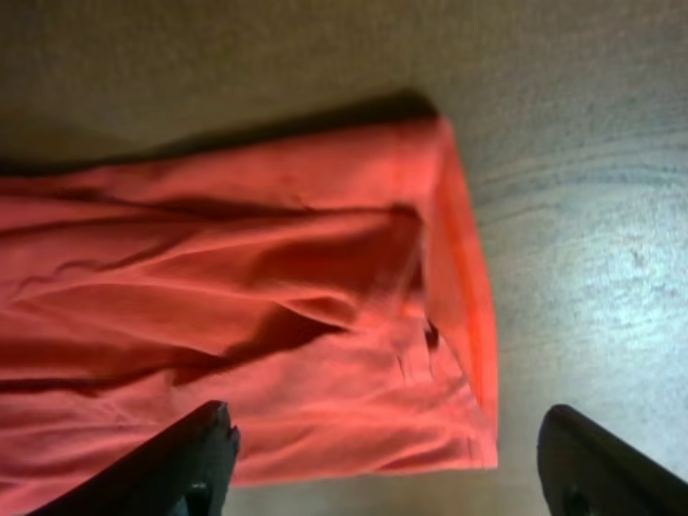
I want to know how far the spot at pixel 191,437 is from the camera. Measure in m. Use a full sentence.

The z-distance from the camera to the spot at pixel 191,437 is 0.078 metres.

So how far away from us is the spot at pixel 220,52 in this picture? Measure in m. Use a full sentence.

Looking through the camera, the spot at pixel 220,52 is about 0.181 metres away.

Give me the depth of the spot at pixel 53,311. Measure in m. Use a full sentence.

Seen from the camera, the spot at pixel 53,311 lies at a depth of 0.243 metres.

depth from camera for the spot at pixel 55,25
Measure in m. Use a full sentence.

The distance between the camera and the spot at pixel 55,25 comes out to 0.182 metres.

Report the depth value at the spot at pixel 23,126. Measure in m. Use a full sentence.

The distance between the lens and the spot at pixel 23,126 is 0.203 metres.

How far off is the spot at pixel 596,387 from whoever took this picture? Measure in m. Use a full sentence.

From the lens, the spot at pixel 596,387 is about 0.244 metres away.

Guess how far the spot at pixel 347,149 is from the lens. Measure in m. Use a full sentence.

The depth at the spot at pixel 347,149 is 0.188 metres.

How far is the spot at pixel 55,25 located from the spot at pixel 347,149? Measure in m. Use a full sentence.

The spot at pixel 347,149 lies at a distance from the spot at pixel 55,25 of about 0.118 metres.

